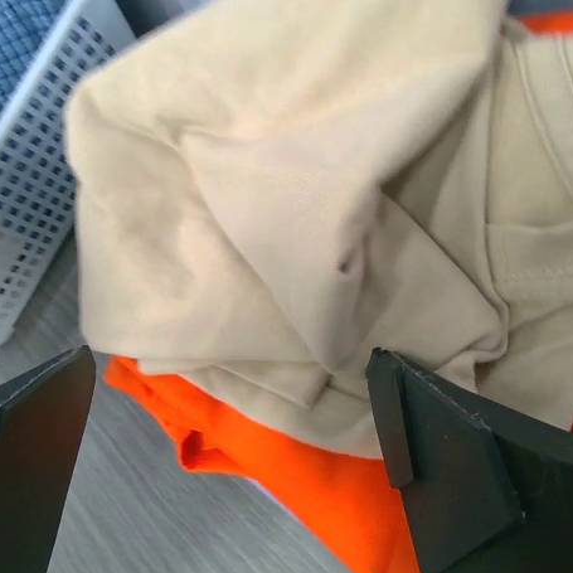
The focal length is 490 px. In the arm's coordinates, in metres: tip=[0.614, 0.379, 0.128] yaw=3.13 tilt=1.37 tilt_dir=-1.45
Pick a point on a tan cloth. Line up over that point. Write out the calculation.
Tan cloth: pixel (320, 183)
Where the gripper would land: (283, 387)
Offset right in the picture ≈ 0.036 m
Offset up in the picture ≈ 0.044 m
Picture right, in the arm's axes = (cos(yaw), sin(yaw)) = (cos(3.13), sin(3.13)) = (-1.000, 0.012)
Picture up, in the arm's axes = (-sin(yaw), cos(yaw)) = (-0.012, -1.000)
Move = offset right × picture right + offset up × picture up = 0.036 × (-1.000, 0.012) + 0.044 × (-0.012, -1.000) = (-0.037, -0.044) m
Target = tip + move = (0.614, 0.379) + (-0.037, -0.044) = (0.577, 0.335) m
Distance to move = √((-0.037)² + (-0.044)²) = 0.057 m
Lined up before moving (within 0.02 m)? 0.057 ≥ 0.02, so no
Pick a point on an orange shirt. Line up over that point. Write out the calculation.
Orange shirt: pixel (343, 498)
Where the gripper would land: (283, 387)
Offset right in the picture ≈ 0.010 m
Offset up in the picture ≈ -0.036 m
Picture right, in the arm's axes = (cos(yaw), sin(yaw)) = (cos(3.13), sin(3.13)) = (-1.000, 0.012)
Picture up, in the arm's axes = (-sin(yaw), cos(yaw)) = (-0.012, -1.000)
Move = offset right × picture right + offset up × picture up = 0.010 × (-1.000, 0.012) + (-0.036) × (-0.012, -1.000) = (-0.010, 0.036) m
Target = tip + move = (0.614, 0.379) + (-0.010, 0.036) = (0.604, 0.415) m
Distance to move = √((-0.010)² + 0.036²) = 0.037 m
Lined up before moving (within 0.02 m)? 0.037 ≥ 0.02, so no
